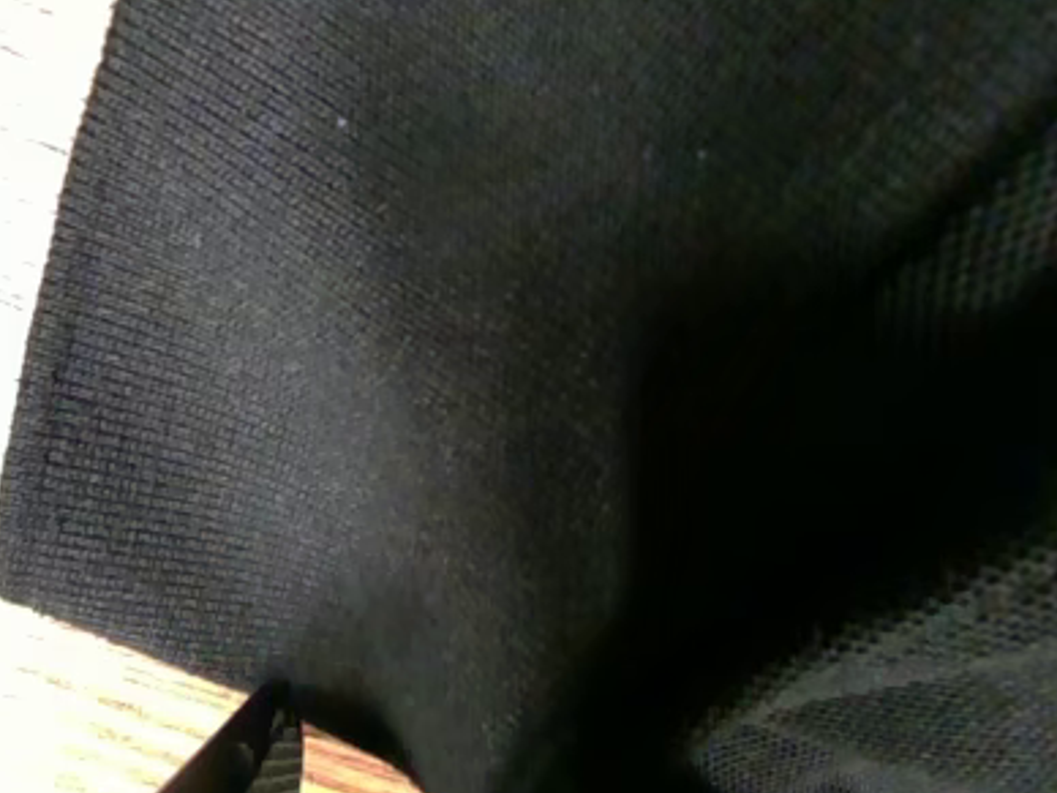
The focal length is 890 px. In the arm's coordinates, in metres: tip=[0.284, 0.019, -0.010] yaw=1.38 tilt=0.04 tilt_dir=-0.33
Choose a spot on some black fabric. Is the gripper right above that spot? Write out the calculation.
Black fabric: pixel (668, 399)
Spot straight below the gripper: (441, 683)
Offset right in the picture ≈ 0.022 m
Offset up in the picture ≈ 0.036 m
Picture right, in the arm's axes = (cos(yaw), sin(yaw)) = (cos(1.38), sin(1.38)) = (0.190, 0.982)
Picture up, in the arm's axes = (-sin(yaw), cos(yaw)) = (-0.982, 0.190)
Move = offset right · picture right + offset up · picture up = 0.022 · (0.190, 0.982) + 0.036 · (-0.982, 0.190) = (-0.031, 0.028) m
Target = tip + move = (0.284, 0.019) + (-0.031, 0.028) = (0.253, 0.047) m
Length of the move = √((-0.031)² + 0.028²) = 0.042 m
Lined up (within 0.02 m)? 0.042 ≥ 0.02, so no
